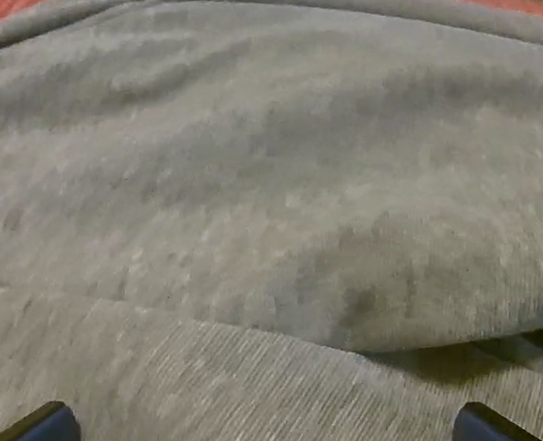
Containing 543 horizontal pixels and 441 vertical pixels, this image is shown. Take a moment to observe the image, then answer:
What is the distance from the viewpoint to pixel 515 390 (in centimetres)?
14.3

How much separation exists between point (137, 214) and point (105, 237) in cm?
1.4

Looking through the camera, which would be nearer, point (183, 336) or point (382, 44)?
point (183, 336)

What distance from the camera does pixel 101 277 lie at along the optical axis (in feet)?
0.56

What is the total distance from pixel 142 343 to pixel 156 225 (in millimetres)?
55

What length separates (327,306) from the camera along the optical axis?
158 mm

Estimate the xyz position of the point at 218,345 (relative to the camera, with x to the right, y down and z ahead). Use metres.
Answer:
(-0.013, 0.031, 0.145)

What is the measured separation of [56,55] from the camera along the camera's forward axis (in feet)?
0.91

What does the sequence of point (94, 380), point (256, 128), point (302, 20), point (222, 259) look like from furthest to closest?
point (302, 20)
point (256, 128)
point (222, 259)
point (94, 380)

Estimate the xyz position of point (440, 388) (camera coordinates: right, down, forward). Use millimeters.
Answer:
(44, 43, 145)

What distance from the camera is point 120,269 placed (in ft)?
0.57

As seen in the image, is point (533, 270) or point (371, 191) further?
point (371, 191)

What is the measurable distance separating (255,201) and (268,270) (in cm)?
3.8

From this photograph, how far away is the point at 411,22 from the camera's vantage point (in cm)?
29.6

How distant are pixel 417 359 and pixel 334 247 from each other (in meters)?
0.04

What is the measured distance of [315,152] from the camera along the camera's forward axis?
8.50 inches

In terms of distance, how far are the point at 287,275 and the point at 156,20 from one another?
19.3 centimetres

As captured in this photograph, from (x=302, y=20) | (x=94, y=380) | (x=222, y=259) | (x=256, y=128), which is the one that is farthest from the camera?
(x=302, y=20)

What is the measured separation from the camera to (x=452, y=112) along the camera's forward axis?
0.765 ft

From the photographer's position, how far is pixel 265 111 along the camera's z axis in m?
0.23

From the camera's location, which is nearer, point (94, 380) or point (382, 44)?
point (94, 380)

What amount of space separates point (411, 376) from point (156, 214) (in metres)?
0.10

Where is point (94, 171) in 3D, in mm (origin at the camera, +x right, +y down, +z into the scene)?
(-65, -18, 208)
